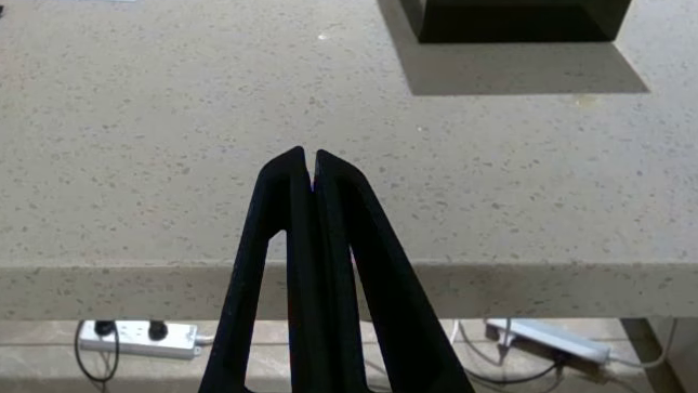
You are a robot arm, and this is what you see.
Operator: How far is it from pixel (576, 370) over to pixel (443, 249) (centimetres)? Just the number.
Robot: 111.4
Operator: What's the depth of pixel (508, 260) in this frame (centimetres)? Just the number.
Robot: 33.2
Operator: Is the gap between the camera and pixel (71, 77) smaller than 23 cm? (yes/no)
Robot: No
